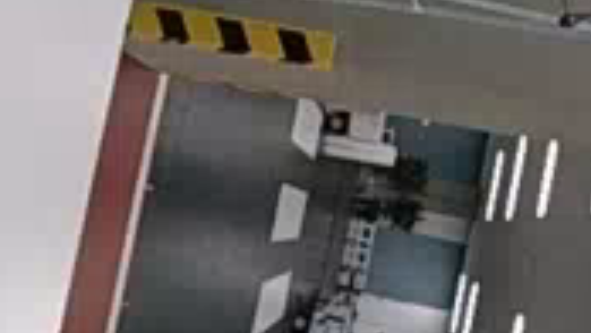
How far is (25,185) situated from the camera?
0.516 meters

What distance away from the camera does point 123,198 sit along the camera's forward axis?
3.142 meters

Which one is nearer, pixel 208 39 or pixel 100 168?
pixel 208 39

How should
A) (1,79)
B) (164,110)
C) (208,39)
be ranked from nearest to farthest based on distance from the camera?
(1,79) < (208,39) < (164,110)

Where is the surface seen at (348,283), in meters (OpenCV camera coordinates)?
(0.991, 2.265, 14.262)

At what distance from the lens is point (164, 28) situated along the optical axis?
2218 mm

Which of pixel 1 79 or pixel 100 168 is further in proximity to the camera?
pixel 100 168

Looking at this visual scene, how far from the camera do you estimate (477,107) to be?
7.741 ft

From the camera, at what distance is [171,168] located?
146.02 inches

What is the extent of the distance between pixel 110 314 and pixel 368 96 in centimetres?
158.2

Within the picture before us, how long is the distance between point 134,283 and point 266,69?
160.4 centimetres

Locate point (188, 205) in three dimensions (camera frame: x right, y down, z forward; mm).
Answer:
(-609, 220, 4129)

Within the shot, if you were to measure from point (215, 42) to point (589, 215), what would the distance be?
5227mm

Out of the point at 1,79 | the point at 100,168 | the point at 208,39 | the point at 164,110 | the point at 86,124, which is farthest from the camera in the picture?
the point at 164,110

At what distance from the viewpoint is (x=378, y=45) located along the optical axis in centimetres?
210.3

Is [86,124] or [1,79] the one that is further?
[86,124]

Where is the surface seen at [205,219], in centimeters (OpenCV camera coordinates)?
(-55.9, 32.3, 450.3)

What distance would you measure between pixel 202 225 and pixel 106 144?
5.564ft

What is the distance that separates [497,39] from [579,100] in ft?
0.904

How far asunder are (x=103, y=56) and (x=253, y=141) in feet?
15.765

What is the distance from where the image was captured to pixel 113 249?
124.60 inches

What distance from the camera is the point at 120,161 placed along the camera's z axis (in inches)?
118.70

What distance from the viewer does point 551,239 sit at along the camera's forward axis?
7.871 metres
